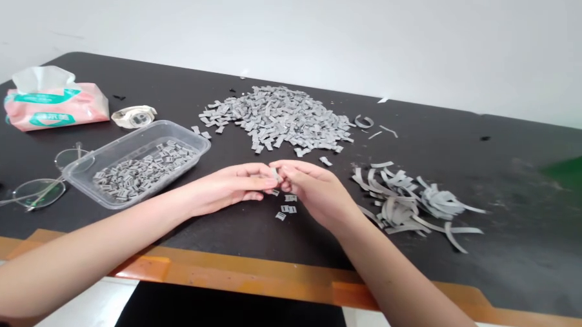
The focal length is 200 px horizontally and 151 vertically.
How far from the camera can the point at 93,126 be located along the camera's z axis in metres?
0.314

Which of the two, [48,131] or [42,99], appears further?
[48,131]

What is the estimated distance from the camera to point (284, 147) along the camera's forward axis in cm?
41.0

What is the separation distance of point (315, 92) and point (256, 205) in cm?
44.7

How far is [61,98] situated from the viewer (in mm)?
264

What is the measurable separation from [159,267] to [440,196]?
46.3 cm

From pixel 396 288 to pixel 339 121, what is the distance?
38.8 cm

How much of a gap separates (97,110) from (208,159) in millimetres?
240

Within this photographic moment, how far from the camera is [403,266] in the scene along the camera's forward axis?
257 mm

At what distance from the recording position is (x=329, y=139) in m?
0.451

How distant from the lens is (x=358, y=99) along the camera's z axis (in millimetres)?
603

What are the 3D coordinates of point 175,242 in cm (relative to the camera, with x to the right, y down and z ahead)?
(-15.4, 14.0, 25.7)

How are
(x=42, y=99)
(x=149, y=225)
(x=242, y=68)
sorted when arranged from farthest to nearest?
(x=242, y=68)
(x=42, y=99)
(x=149, y=225)

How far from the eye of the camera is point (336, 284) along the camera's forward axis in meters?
0.290

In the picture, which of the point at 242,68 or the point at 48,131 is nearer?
the point at 48,131

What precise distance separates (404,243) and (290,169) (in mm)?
238

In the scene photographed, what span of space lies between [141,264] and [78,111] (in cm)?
34.6

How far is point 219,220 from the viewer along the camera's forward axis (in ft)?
0.959

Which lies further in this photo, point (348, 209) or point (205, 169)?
point (205, 169)

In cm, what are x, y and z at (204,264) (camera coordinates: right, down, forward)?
(-10.8, 16.6, 25.1)

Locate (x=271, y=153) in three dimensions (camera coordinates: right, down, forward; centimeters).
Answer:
(-3.9, -2.6, 39.3)

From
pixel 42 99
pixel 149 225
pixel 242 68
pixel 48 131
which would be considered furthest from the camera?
pixel 242 68

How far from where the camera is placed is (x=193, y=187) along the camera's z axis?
8.93 inches
